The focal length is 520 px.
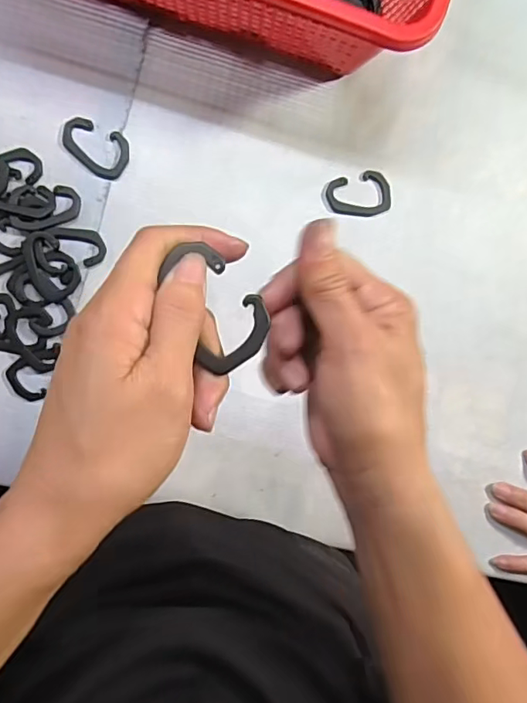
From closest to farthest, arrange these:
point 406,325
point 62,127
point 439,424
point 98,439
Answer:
point 98,439, point 406,325, point 62,127, point 439,424

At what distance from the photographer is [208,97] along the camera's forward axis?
41.9cm

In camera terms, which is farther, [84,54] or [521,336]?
[521,336]

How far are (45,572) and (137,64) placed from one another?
382 mm

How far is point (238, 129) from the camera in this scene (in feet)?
1.387

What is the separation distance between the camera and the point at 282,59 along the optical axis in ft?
1.378

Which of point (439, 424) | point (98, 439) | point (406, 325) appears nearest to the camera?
point (98, 439)

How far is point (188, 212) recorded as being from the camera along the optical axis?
1.384ft

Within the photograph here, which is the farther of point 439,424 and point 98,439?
point 439,424

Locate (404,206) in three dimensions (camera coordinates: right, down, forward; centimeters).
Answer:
(11.8, -12.1, 43.8)

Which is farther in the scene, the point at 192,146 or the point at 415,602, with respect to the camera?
the point at 192,146

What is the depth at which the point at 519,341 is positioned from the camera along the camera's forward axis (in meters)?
0.461

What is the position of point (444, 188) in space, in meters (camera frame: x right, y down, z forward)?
(0.151, -0.137, 0.438)

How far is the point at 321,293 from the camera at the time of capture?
214 millimetres

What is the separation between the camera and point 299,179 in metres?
0.428

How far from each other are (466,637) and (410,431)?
9.0 cm

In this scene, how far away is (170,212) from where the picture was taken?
16.50 inches

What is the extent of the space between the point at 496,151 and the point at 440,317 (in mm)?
146

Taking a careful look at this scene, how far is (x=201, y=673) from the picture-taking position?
0.229 metres

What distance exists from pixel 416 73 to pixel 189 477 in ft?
1.260

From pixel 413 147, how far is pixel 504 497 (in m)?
0.310

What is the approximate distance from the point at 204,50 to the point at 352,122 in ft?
0.429

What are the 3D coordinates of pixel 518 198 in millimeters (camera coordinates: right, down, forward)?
(219, -131, 450)
